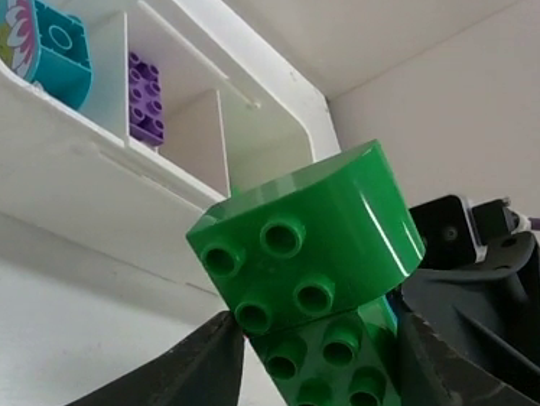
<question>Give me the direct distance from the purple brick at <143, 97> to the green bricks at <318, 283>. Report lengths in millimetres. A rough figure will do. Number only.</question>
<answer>278</answer>
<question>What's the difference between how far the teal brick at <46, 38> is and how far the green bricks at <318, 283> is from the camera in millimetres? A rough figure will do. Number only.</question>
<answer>185</answer>
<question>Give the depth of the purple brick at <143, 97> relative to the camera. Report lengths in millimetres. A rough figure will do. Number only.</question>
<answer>376</answer>
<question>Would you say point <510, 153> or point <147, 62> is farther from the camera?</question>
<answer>point <510, 153></answer>
